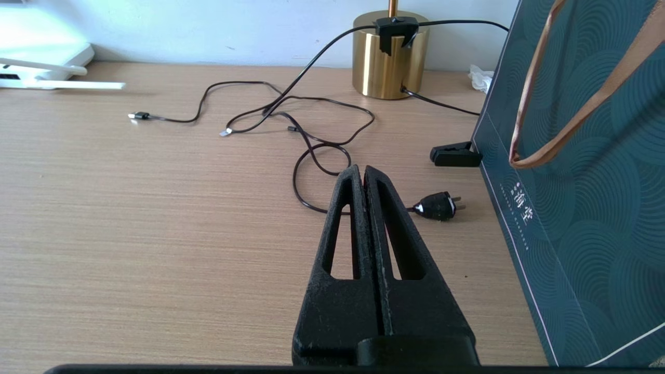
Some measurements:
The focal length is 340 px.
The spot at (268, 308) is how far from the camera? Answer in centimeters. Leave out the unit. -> 30.9
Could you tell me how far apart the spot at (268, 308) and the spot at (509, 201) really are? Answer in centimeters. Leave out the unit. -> 27.6
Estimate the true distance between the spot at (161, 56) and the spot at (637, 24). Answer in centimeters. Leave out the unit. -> 70.8
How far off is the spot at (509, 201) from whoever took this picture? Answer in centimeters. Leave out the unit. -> 36.6
